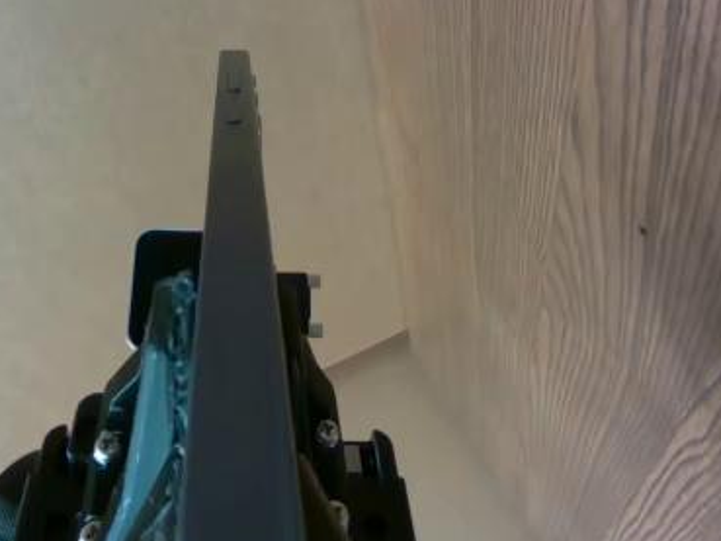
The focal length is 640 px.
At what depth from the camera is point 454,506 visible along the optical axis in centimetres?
92.3

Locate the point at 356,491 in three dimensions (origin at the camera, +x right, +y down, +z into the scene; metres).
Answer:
(-0.002, 0.060, 0.176)

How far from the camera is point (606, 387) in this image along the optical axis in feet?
1.52

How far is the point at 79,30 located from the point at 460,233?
350 millimetres

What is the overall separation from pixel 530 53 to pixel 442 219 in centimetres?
25.1

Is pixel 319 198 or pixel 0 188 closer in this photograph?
pixel 0 188

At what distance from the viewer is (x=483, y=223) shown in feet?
1.69

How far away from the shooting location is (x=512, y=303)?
0.54 meters

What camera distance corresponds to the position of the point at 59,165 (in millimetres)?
495

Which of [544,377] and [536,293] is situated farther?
[544,377]

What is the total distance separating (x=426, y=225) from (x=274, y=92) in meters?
0.20

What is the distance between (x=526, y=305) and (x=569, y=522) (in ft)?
0.95

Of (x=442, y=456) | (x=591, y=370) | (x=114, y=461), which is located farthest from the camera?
(x=442, y=456)

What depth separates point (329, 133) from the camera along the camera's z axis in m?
0.61

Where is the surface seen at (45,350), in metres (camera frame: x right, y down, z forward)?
(-0.329, 0.085, 0.626)

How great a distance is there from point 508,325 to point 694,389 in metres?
0.21

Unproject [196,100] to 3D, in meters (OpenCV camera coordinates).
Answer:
(-0.139, -0.144, 0.518)

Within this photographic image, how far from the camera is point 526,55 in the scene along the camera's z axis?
1.170 ft

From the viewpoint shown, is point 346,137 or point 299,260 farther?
point 299,260

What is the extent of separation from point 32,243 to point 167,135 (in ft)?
0.52

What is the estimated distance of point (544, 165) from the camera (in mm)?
395

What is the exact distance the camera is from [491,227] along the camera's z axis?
50.4cm

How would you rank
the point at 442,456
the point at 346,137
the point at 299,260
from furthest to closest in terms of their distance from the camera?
the point at 442,456 → the point at 299,260 → the point at 346,137
